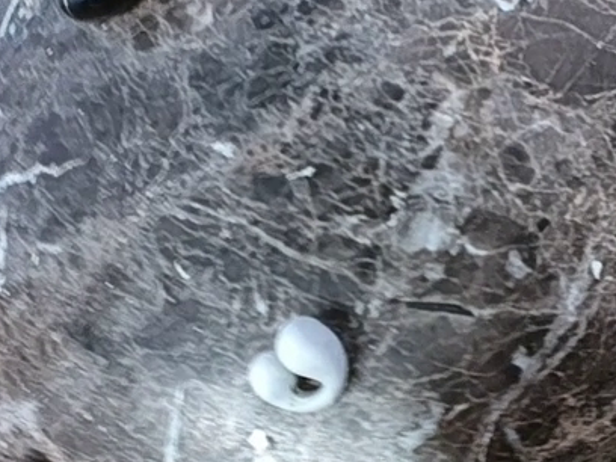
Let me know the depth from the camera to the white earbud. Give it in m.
0.125

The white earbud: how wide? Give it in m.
0.020

